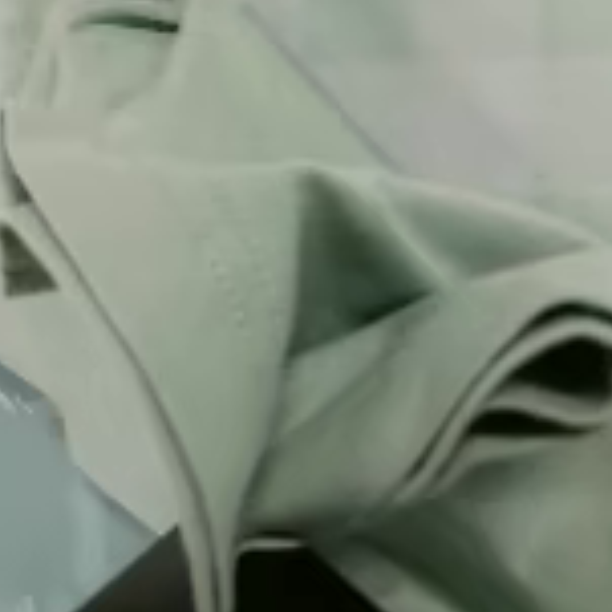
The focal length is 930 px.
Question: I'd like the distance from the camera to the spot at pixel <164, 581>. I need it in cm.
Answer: 15.0cm.

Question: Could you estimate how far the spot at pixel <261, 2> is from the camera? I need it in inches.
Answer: Estimated at 13.6in.

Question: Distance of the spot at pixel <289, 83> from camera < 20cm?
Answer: no

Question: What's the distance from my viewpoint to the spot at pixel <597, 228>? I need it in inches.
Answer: The depth is 12.2in.

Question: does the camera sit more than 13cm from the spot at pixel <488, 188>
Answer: yes

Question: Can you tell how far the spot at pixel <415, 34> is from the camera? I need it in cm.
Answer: 32.6cm.

